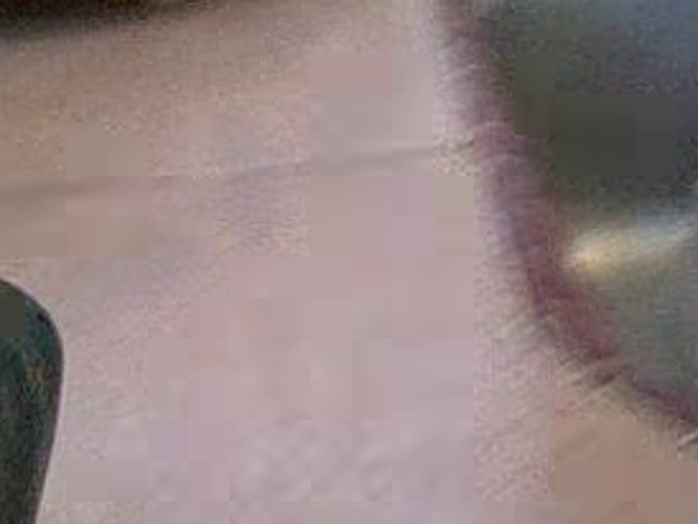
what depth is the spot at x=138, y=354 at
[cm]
About 19.6 centimetres from the camera.
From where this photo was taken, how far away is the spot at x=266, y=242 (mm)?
Close to 225 millimetres.
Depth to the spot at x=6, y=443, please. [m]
Roughly 0.083 metres from the viewpoint.
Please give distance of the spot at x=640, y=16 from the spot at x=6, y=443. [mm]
Looks like 368 millimetres.
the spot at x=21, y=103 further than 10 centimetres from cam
Yep
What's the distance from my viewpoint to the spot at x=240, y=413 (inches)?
7.1 inches from the camera.
